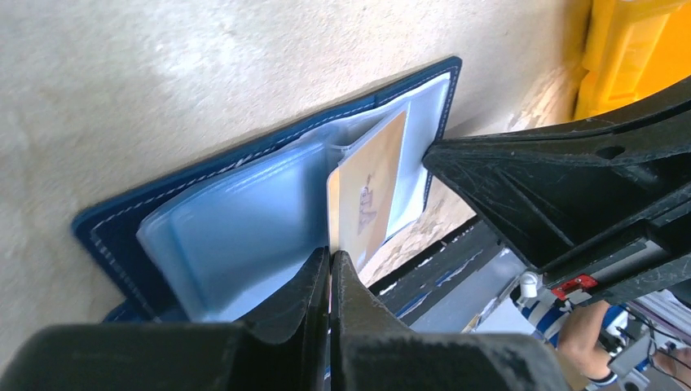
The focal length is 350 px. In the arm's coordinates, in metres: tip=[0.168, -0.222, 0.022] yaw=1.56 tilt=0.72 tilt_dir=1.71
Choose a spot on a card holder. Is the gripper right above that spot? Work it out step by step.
Card holder: pixel (107, 224)
Spot straight below the gripper: (314, 239)
Error right in the image ≈ -0.063 m
Error up in the image ≈ 0.050 m
Image right, in the arm's axes = (cos(yaw), sin(yaw)) = (cos(1.56), sin(1.56)) = (0.011, 1.000)
Image up, in the arm's axes = (-sin(yaw), cos(yaw)) = (-1.000, 0.011)
Move = error right × image right + error up × image up = -0.063 × (0.011, 1.000) + 0.050 × (-1.000, 0.011) = (-0.051, -0.062) m
Goal = tip + move = (0.168, -0.222) + (-0.051, -0.062) = (0.117, -0.284) m
Distance to move = √((-0.051)² + (-0.062)²) = 0.080 m
Lined up (within 0.02 m)? 0.080 ≥ 0.02, so no
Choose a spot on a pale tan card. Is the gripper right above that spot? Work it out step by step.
Pale tan card: pixel (361, 183)
Spot straight below the gripper: (314, 239)
Error right in the image ≈ 0.021 m
Error up in the image ≈ 0.025 m
Image right, in the arm's axes = (cos(yaw), sin(yaw)) = (cos(1.56), sin(1.56)) = (0.011, 1.000)
Image up, in the arm's axes = (-sin(yaw), cos(yaw)) = (-1.000, 0.011)
Move = error right × image right + error up × image up = 0.021 × (0.011, 1.000) + 0.025 × (-1.000, 0.011) = (-0.025, 0.021) m
Goal = tip + move = (0.168, -0.222) + (-0.025, 0.021) = (0.143, -0.201) m
Distance to move = √((-0.025)² + 0.021²) = 0.033 m
Lined up (within 0.02 m)? 0.033 ≥ 0.02, so no
